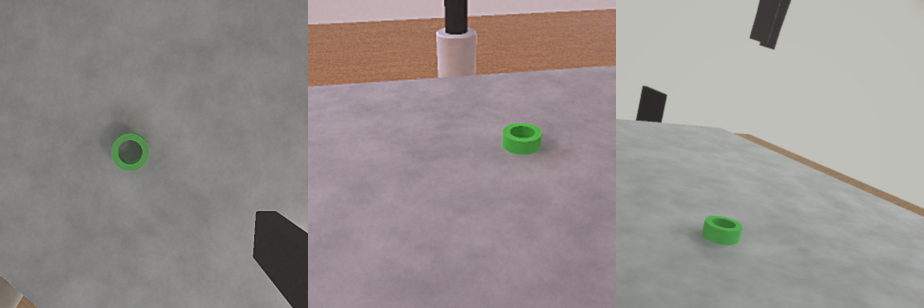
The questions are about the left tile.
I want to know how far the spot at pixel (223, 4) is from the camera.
About 13.0 in from the camera.
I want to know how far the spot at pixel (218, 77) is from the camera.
About 13.6 in from the camera.
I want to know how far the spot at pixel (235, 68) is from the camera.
About 13.6 in from the camera.
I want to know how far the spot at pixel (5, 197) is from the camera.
About 13.9 in from the camera.
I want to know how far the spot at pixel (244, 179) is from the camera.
About 14.7 in from the camera.
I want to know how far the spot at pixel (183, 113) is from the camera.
About 13.8 in from the camera.
